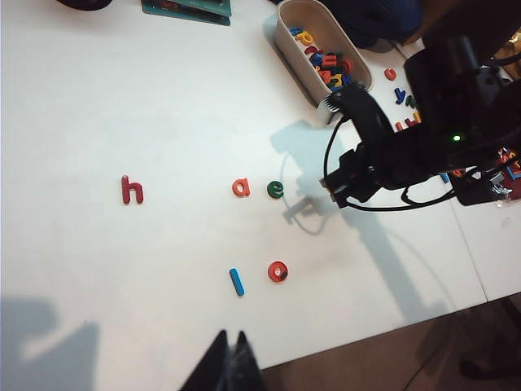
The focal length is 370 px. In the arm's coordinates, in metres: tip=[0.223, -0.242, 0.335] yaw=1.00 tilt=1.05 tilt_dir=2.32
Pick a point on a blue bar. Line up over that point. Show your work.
Blue bar: at (234, 273)
Where the gripper would land: (122, 377)
Error right in the picture ≈ 0.097 m
Error up in the picture ≈ 0.110 m
Picture right, in the arm's axes = (cos(yaw), sin(yaw)) = (cos(1.00), sin(1.00)) = (0.540, 0.841)
Picture up, in the arm's axes = (-sin(yaw), cos(yaw)) = (-0.841, 0.540)
Move = error right * picture right + error up * picture up = 0.097 * (0.540, 0.841) + 0.110 * (-0.841, 0.540) = (-0.040, 0.141) m
New position = tip + move = (0.223, -0.242) + (-0.040, 0.141) = (0.183, -0.101) m
Length of the move = sqrt((-0.040)^2 + 0.141^2) = 0.147 m
Lined up before moving (within 0.02 m)? 0.147 >= 0.02, so no
